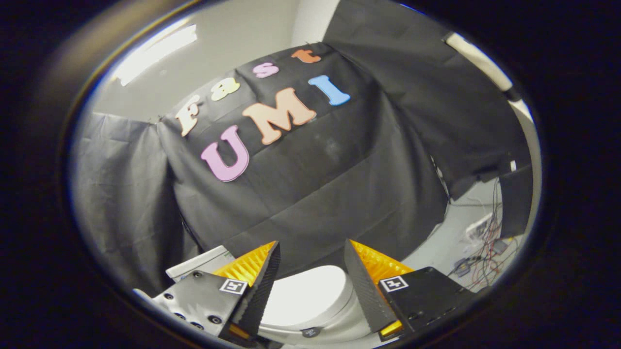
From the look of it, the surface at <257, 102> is 0.786m from the camera.
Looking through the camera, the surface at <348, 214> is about 0.749m away.
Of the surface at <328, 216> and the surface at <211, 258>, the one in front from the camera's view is the surface at <211, 258>.
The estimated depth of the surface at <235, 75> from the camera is 0.801m.
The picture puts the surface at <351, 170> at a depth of 0.796m.
